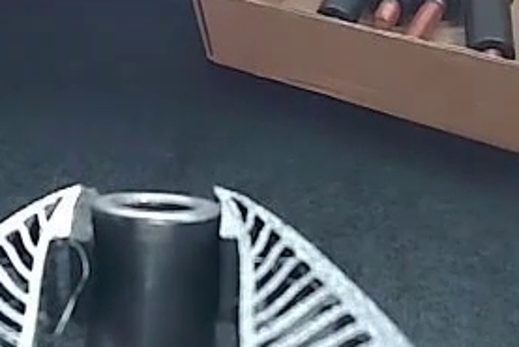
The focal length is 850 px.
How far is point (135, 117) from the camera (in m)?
0.376
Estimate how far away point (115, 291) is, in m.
0.123
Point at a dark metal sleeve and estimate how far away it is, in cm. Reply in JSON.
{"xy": [156, 261], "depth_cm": 12.1}
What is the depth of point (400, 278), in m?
0.273
